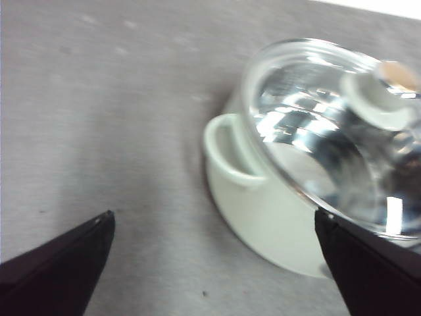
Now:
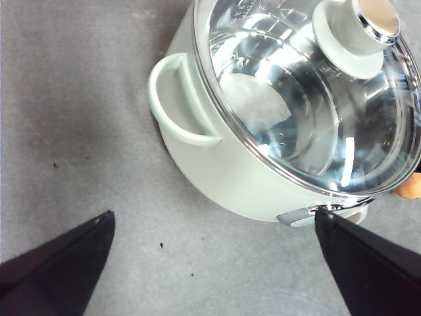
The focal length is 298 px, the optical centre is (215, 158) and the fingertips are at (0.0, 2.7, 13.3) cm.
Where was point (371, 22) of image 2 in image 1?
[395, 85]
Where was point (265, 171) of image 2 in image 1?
[303, 208]
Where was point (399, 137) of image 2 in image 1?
out of view
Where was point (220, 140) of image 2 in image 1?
[263, 181]
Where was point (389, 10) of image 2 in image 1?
[410, 78]
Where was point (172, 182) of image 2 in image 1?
[218, 234]
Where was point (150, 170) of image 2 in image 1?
[199, 221]
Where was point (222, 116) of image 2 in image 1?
[265, 158]
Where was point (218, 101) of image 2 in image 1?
[261, 145]
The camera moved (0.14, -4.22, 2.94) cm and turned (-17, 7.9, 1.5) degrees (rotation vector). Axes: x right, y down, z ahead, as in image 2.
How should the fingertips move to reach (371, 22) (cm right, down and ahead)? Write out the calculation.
In image 1: (395, 85)
Lens distortion: small
Corrected for the turn = (395, 85) rotated by (17, -7.9, -1.5) degrees = (358, -14)
Shift in y = -14 − 22 = -36 px
Pixels from centre = -14 − 158 = -172 px
Depth = (focal length × move down − pixels from centre × move ahead) ÷ shift = (298 × (-4.22) − (-172) × 2.94) ÷ (-36) = (-1257.56 − (-505.68)) ÷ (-36) = -751.88 ÷ (-36) = 20.9 cm
Right of the camera = (x − centre x) × depth ÷ focal length = (371 − 215) × 20.9 ÷ 298 = 10.9 cm
Down from the camera = (y − centre y) × depth ÷ focal length = (22 − 158) × 20.9 ÷ 298 = -9.5 cm
From the fingertips = (right, down, depth) − fingertips = (10.9, -9.5, 20.9) − (0.0, 2.7, 13.3) = (10.9, -12.2, 7.6) cm
Between the fingers? no
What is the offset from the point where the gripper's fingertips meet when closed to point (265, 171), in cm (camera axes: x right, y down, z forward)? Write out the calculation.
In image 1: (303, 208)
Lens distortion: small
Corrected for the turn = (303, 208) rotated by (17, -7.9, -1.5) degrees = (259, 117)
Shift in y = 117 − 171 = -54 px
Pixels from centre = 117 − 158 = -41 px
Depth = (focal length × move down − pixels from centre × move ahead) ÷ shift = (298 × (-4.22) − (-41) × 2.94) ÷ (-54) = (-1257.56 − (-120.54)) ÷ (-54) = -1137.02 ÷ (-54) = 21.1 cm
Right of the camera = (x − centre x) × depth ÷ focal length = (265 − 215) × 21.1 ÷ 298 = 3.5 cm
Down from the camera = (y − centre y) × depth ÷ focal length = (171 − 158) × 21.1 ÷ 298 = 0.9 cm
From the fingertips = (right, down, depth) − fingertips = (3.5, 0.9, 21.1) − (0.0, 2.7, 13.3) = (3.5, -1.8, 7.8) cm
Between the fingers? no
